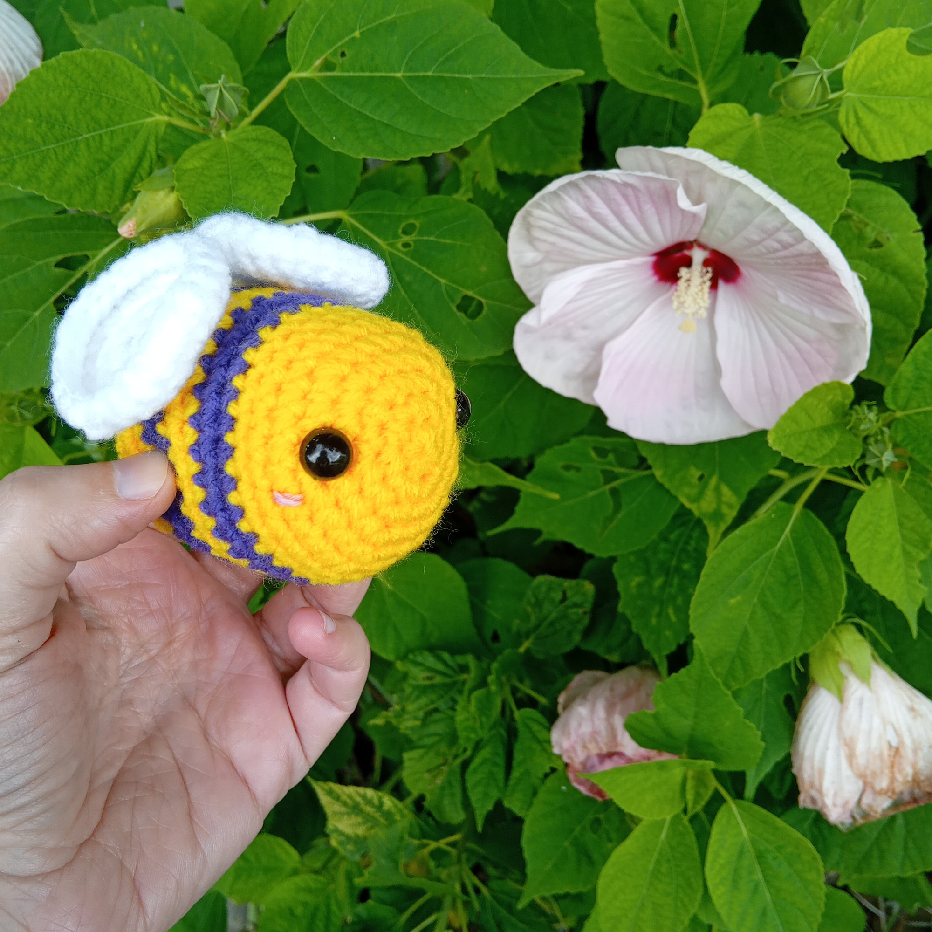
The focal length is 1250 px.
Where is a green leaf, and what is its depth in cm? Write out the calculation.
Position in the image: (885, 268)
Opposite edges: (874, 182), (891, 376)
Size in the image = √((891 − 874)² + (376 − 182)²) = 195 px
True size ≈ 7.8 cm
Distance from the camera = focal length × true size ÷ size in the image = 1250 × 7.8 ÷ 195 = 50.0 cm
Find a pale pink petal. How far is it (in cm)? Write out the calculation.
Position in the image: (762, 231)
Opposite edges: (637, 145), (868, 315)
Size in the image = √((868 − 637)² + (315 − 145)²) = 287 px
True size ≈ 10.4 cm
Distance from the camera = focal length × true size ÷ size in the image = 1250 × 10.4 ÷ 287 = 45.3 cm
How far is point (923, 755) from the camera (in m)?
0.529
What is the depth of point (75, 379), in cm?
36.0
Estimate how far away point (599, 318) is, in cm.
53.3
